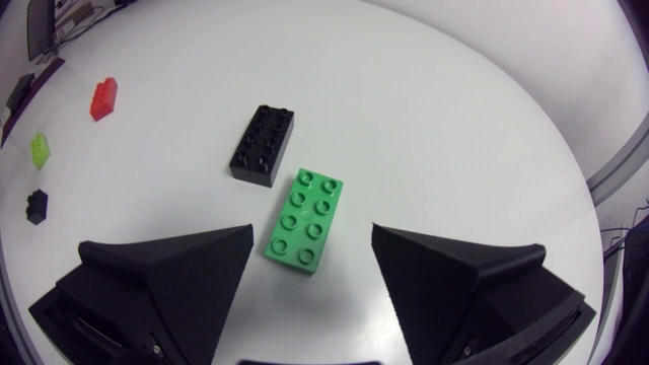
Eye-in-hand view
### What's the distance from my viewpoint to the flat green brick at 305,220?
0.137 m

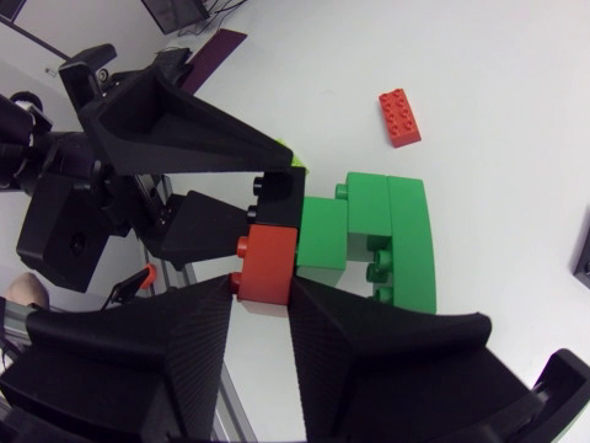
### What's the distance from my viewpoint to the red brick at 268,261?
0.106 m

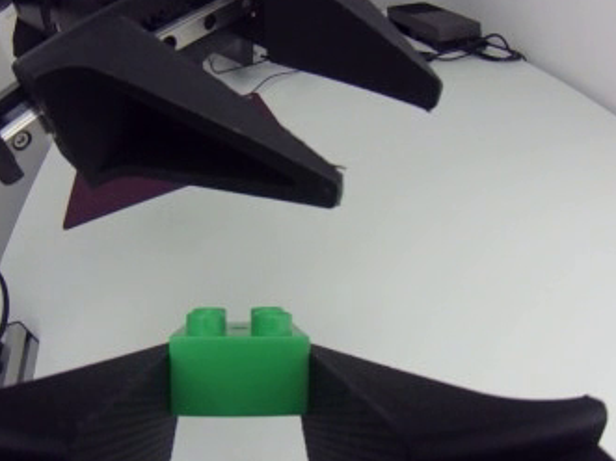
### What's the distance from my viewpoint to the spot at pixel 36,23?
0.151 m

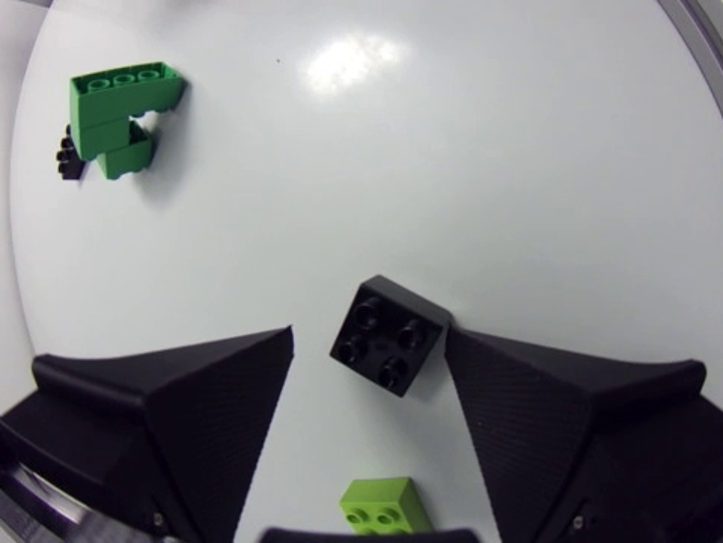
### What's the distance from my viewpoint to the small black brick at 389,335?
0.114 m

